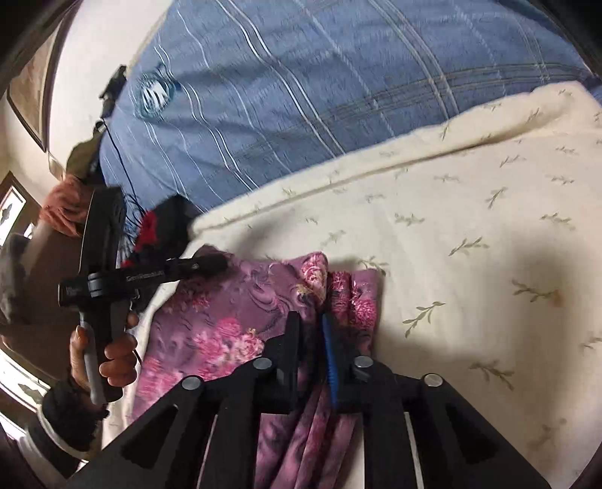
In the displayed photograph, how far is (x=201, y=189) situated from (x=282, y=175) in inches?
6.48

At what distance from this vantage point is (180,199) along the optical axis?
0.405m

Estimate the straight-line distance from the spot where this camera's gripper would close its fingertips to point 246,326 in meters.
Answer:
0.037

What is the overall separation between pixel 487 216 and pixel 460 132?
4.38 inches

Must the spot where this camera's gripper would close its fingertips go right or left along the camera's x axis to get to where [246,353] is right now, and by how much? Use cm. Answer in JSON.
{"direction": "left", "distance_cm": 3.4}

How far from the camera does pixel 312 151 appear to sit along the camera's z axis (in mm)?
265

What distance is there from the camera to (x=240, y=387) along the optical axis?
6.5 centimetres

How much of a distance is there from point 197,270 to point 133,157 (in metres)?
0.455

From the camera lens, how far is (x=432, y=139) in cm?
18.7

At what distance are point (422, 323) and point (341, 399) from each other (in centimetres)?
7.0

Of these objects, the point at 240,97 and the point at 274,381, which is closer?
the point at 274,381

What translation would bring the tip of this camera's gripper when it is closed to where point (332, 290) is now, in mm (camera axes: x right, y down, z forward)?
(16, -15, 15)

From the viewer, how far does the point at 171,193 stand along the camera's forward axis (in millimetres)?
409

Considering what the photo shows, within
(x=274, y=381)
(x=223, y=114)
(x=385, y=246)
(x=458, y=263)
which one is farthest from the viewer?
(x=223, y=114)

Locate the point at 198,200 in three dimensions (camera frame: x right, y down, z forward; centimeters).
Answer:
(-19.7, -10.4, 39.0)

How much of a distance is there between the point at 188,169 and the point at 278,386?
1.307ft

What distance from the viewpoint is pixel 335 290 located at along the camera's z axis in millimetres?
143

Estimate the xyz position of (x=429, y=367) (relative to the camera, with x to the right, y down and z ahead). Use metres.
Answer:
(0.062, 0.055, 0.094)

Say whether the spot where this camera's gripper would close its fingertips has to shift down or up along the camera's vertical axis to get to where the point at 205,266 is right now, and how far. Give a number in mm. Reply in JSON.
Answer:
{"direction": "up", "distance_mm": 28}

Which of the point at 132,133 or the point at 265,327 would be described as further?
the point at 132,133

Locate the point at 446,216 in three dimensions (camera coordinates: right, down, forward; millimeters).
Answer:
(99, -28, 139)

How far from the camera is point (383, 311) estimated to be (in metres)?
0.128

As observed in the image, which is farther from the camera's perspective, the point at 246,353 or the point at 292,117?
the point at 292,117

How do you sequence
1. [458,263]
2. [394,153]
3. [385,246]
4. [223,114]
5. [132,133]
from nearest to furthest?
[458,263] → [385,246] → [394,153] → [223,114] → [132,133]

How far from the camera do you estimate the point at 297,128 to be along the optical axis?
0.246 m

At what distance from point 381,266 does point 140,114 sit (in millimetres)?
517

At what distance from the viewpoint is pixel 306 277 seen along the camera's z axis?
5.45 inches
